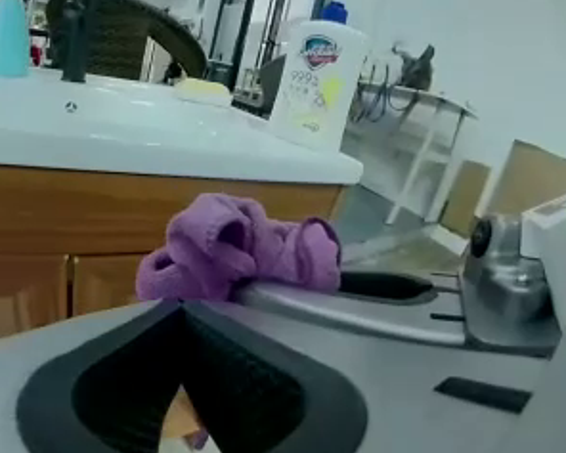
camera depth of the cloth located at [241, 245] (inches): 5
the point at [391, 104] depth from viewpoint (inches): 76
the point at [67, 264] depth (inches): 7
